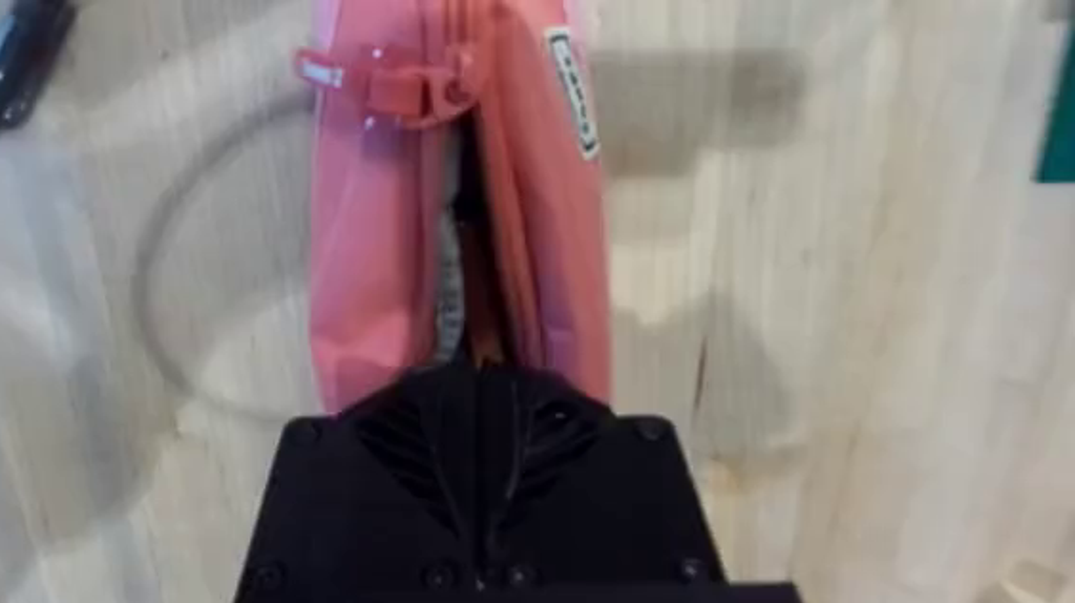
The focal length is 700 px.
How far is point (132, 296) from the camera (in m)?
0.264
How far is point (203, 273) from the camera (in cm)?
26.1
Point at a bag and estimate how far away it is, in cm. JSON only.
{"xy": [422, 65], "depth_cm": 16.2}
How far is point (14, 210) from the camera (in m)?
0.253
